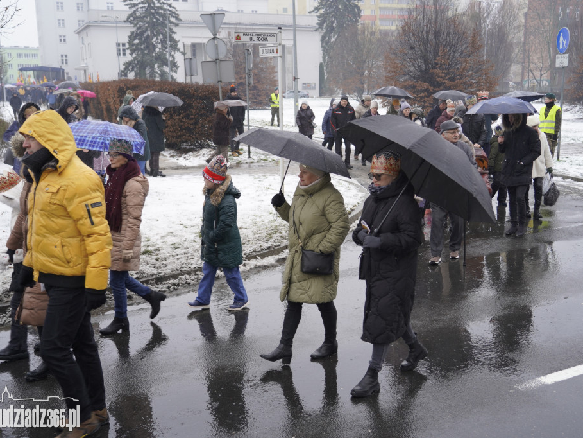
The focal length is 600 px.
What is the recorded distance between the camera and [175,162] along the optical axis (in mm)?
17286

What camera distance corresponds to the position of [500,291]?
7.18 metres

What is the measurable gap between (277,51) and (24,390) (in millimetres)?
8758

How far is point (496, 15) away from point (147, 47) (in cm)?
3644

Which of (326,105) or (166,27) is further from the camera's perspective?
(166,27)

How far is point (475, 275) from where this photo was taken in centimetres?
781

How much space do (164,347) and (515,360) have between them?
3271 millimetres

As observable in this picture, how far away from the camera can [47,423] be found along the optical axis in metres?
4.44

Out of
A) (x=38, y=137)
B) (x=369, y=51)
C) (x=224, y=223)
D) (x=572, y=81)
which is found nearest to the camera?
(x=38, y=137)

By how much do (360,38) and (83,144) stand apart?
56194 mm

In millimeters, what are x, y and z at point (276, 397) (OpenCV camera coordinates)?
(-122, 1422, 4742)

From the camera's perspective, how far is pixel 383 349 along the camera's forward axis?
15.5ft

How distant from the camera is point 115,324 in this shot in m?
6.15

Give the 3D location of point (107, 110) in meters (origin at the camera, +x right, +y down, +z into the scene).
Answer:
(-7.31, -4.32, 23.83)

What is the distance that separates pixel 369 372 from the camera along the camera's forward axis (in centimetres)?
477

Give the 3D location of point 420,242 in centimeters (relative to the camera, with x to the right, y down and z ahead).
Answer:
(102, 18, 467)

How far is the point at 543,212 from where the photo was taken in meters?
11.4

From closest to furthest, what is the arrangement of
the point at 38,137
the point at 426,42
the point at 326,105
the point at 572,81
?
the point at 38,137, the point at 426,42, the point at 572,81, the point at 326,105

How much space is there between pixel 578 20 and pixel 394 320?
4757cm

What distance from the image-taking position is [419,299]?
22.8 feet

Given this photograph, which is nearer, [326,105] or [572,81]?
[572,81]

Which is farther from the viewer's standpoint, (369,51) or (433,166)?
(369,51)

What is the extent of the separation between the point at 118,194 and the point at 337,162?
2.21 meters
